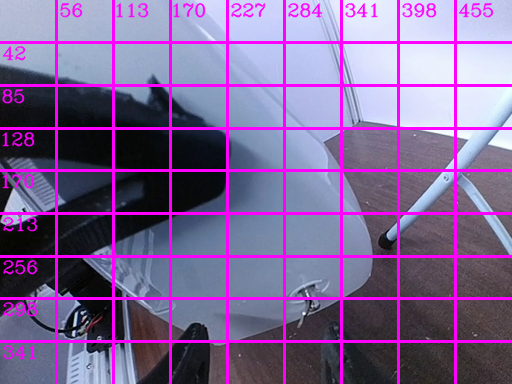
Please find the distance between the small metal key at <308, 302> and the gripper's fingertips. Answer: About 30 mm.
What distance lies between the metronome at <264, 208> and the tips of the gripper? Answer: About 54 mm.
